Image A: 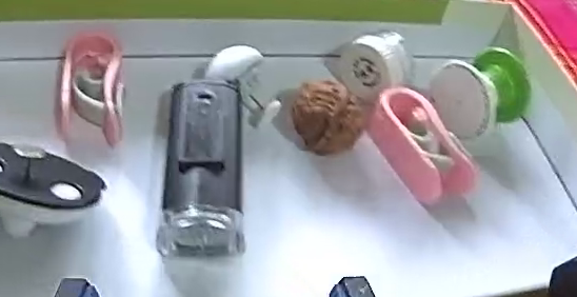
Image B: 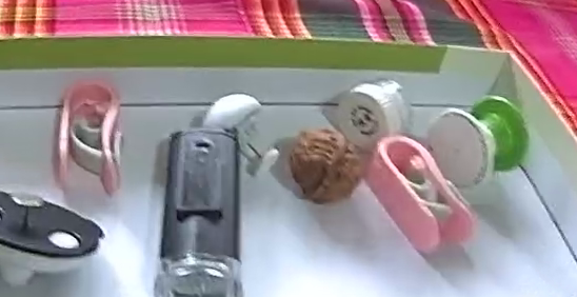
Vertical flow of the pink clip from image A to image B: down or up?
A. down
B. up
A.
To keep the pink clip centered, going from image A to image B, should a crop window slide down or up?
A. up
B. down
B.
